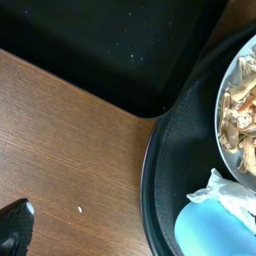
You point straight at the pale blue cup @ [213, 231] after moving 61 millimetres right and 101 millimetres down.
